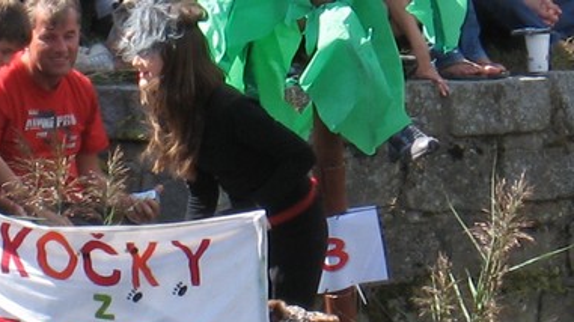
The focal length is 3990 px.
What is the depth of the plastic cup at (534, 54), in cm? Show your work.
Opposite edges: (534, 28), (534, 74)
True span ≈ 24.9 cm
Span in pixels = 74 − 28 = 46 px
Distance from the camera = focal length × true span ÷ span in pixels = 3990 × 24.9 ÷ 46 = 2159.8 cm
